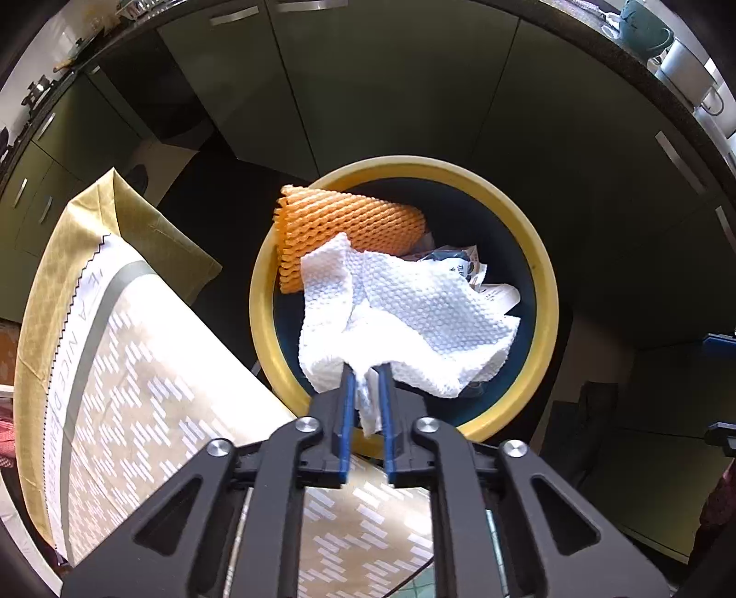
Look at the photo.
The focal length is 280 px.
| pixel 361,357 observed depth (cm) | 13 |
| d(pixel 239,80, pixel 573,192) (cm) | 77 |
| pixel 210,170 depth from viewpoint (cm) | 99 |
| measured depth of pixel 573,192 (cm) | 38 |
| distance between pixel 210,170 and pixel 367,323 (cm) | 120 |
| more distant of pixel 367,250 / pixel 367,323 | pixel 367,250 |
